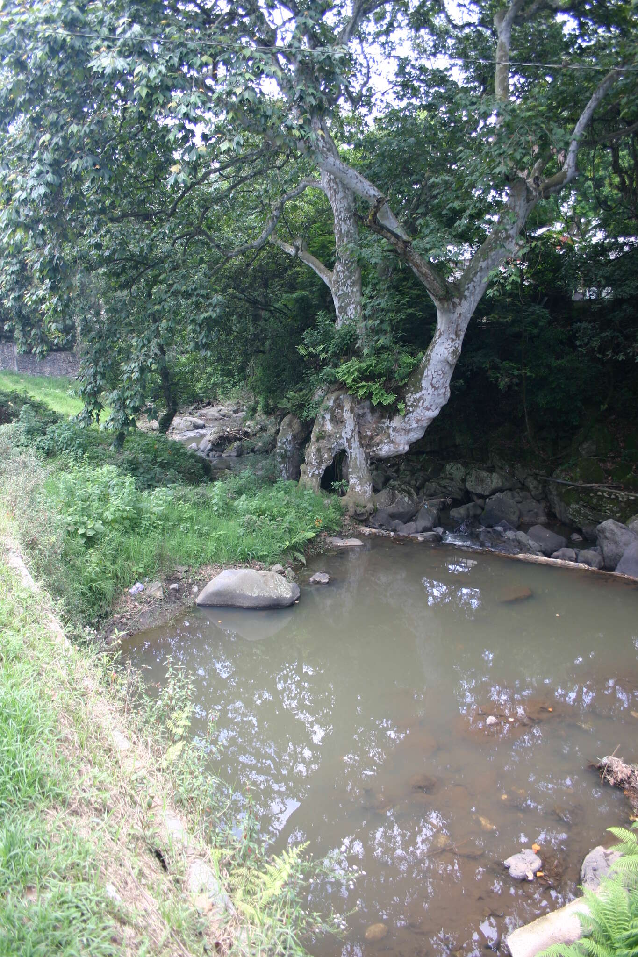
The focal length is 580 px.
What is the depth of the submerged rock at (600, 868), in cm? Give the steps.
Edges: (614, 847), (589, 889)
Physical span ≈ 28.0 cm
Span in pixels = √((614 − 589)² + (889 − 847)²) = 49 px
Distance from the camera = focal length × physical span ÷ span in pixels = 580 × 28.0 ÷ 49 = 331.4 cm
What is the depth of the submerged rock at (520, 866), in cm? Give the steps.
Edges: (509, 874), (539, 857)
Physical span ≈ 20.9 cm
Span in pixels = √((539 − 509)² + (874 − 857)²) = 34 px
Distance from the camera = focal length × physical span ÷ span in pixels = 580 × 20.9 ÷ 34 = 356.5 cm
